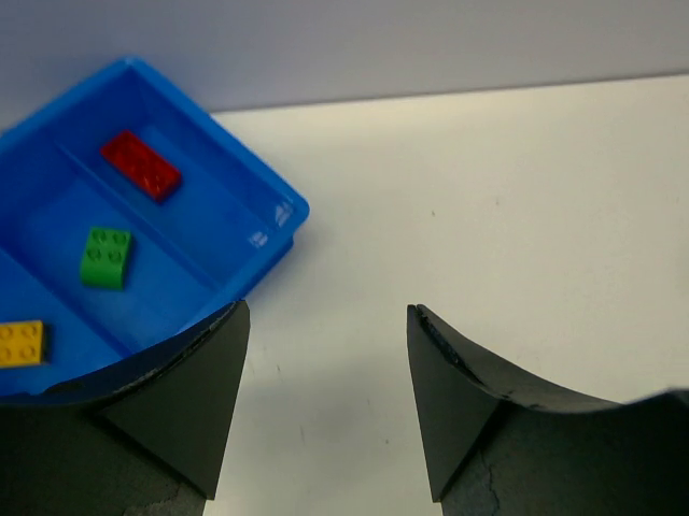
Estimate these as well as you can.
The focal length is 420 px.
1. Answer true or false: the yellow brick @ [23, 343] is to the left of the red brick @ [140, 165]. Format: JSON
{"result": "true"}
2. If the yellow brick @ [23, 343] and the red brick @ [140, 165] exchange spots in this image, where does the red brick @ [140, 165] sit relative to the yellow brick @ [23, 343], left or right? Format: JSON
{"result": "left"}
